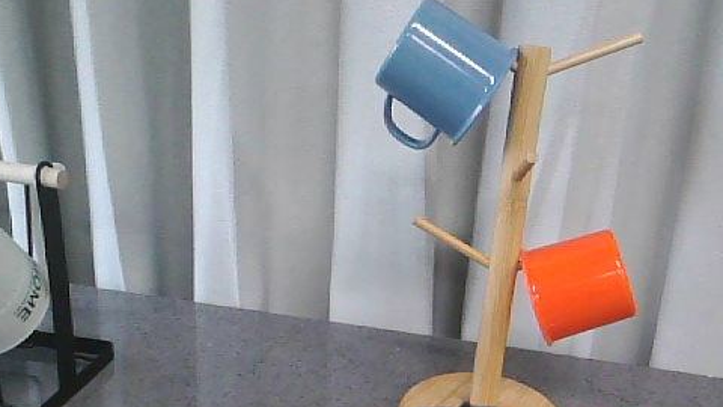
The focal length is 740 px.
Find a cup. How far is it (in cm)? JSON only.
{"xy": [446, 67], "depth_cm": 46.2}
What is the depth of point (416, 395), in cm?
59.5
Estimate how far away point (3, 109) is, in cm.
68.1
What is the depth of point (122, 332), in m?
0.664
